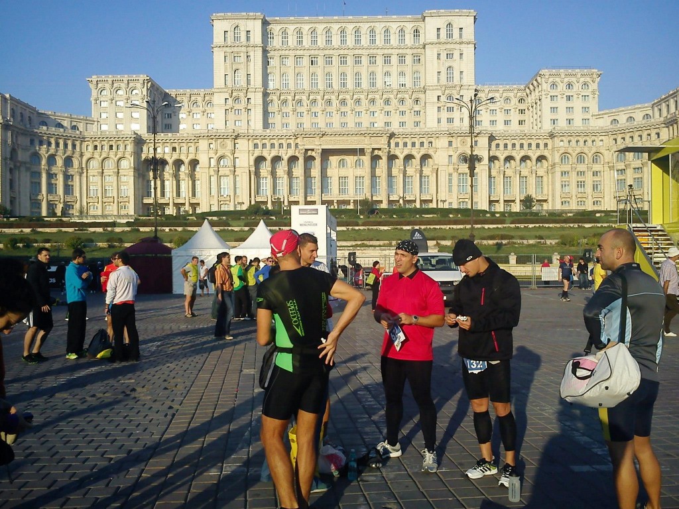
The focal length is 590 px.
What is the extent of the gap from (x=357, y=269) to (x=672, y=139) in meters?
15.5

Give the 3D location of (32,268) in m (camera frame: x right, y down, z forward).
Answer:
(-5.00, 0.22, 9.59)

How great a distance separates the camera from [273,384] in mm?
3631

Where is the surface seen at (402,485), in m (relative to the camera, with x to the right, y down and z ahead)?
(0.47, 1.72, 4.39)

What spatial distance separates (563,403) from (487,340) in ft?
9.39

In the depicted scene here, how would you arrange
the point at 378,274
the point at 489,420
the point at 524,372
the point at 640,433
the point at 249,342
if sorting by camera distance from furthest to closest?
the point at 378,274
the point at 249,342
the point at 524,372
the point at 489,420
the point at 640,433

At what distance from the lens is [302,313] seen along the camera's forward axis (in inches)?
144

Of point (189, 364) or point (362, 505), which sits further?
point (189, 364)

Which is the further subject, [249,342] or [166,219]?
[166,219]

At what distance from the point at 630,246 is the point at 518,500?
6.13ft

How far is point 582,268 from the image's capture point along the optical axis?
2769 cm

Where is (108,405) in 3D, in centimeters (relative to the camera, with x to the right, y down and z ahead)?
(-267, 175, 681)

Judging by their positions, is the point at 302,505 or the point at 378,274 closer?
the point at 302,505

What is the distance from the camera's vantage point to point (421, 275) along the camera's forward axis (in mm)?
5043

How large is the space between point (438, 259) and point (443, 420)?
584 inches

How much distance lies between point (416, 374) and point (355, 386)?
3211 millimetres

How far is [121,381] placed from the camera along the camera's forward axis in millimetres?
8188

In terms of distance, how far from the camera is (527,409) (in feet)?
21.3

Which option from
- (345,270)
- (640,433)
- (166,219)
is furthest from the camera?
(166,219)

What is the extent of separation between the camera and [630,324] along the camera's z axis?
3.51 meters

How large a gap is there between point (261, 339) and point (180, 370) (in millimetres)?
5688

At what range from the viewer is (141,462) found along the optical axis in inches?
193

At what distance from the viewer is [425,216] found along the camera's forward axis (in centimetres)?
6750
